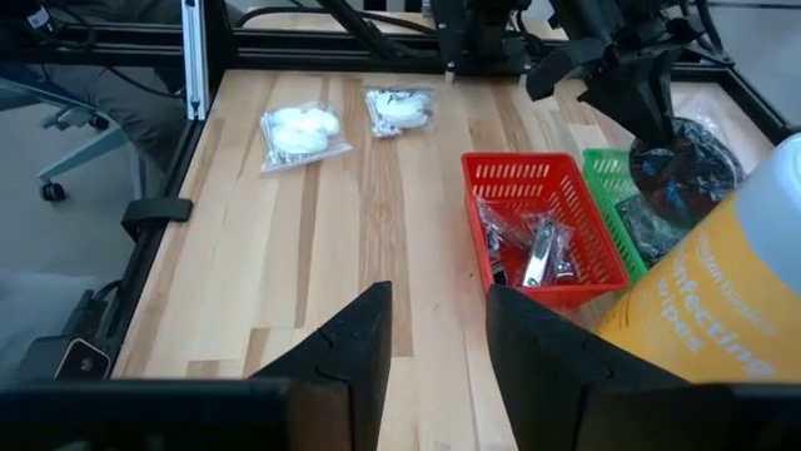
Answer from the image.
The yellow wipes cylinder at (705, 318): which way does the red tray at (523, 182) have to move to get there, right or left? right
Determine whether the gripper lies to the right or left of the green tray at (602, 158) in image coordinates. left
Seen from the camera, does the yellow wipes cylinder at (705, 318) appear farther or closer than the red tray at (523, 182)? closer
